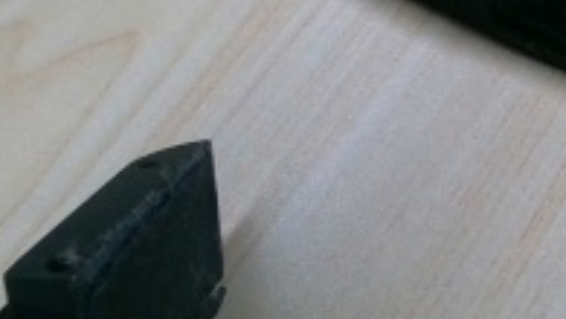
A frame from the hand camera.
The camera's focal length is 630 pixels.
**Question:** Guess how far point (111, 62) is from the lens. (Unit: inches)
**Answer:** roughly 5.2 inches

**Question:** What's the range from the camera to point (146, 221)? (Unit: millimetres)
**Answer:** roughly 76 millimetres

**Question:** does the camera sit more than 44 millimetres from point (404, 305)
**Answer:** yes

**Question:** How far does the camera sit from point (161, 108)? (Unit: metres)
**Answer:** roughly 0.127 metres

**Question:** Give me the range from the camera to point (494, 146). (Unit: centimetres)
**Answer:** roughly 11.1 centimetres

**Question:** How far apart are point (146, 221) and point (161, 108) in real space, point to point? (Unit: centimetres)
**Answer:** roughly 5.4 centimetres

